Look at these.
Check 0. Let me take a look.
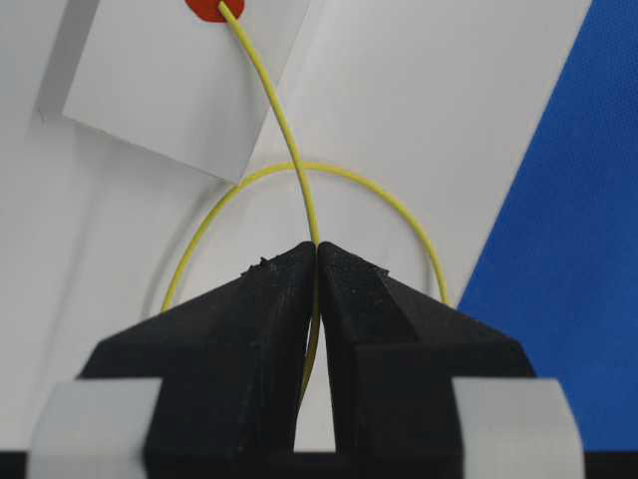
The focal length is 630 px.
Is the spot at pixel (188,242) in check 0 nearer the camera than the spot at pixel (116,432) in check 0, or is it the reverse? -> spot at pixel (116,432) in check 0
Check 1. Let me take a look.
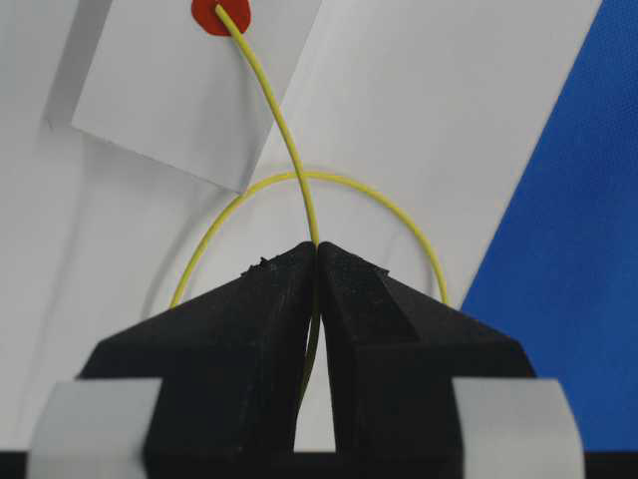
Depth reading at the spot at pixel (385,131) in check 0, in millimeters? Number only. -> 210
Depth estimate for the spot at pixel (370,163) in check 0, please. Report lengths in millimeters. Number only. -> 211
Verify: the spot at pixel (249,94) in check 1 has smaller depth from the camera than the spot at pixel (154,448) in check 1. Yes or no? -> No
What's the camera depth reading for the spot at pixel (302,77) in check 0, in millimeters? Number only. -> 203
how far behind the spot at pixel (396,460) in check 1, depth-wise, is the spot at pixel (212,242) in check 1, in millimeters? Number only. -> 148
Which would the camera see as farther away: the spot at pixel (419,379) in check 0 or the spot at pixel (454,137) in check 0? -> spot at pixel (454,137) in check 0
